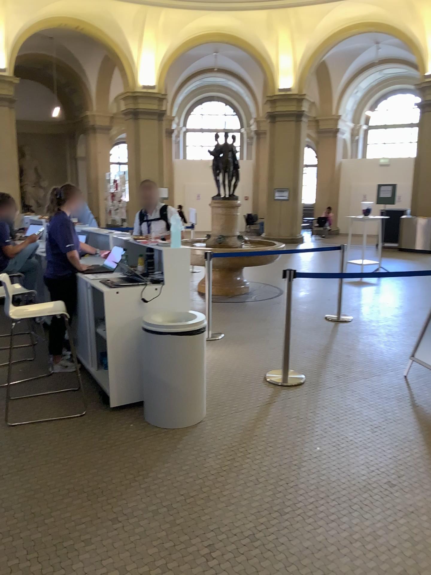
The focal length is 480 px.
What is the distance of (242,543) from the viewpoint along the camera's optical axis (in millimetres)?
2176

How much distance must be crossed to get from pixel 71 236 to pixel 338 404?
2584 millimetres

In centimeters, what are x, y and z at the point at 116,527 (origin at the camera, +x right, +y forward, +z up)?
(-47, 226, -115)

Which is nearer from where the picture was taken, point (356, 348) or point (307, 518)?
point (307, 518)

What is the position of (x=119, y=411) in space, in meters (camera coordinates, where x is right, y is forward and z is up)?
(-0.71, 3.49, -0.92)

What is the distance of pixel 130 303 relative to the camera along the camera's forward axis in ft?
11.4

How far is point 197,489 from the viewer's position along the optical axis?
2.56 meters

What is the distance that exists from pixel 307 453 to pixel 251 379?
1.22m

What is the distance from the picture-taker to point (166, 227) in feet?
15.8

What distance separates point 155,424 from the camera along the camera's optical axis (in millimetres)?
3248

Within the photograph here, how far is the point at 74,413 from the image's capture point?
11.3 ft

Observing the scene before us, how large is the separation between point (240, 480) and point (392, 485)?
2.75ft

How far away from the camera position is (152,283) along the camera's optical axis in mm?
3635

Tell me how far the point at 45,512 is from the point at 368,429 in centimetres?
208

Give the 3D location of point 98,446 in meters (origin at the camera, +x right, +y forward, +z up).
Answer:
(-0.74, 2.98, -1.01)

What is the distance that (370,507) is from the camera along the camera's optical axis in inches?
95.8

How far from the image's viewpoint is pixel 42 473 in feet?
8.80

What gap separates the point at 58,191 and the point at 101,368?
5.07 feet

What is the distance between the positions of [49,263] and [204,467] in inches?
86.8
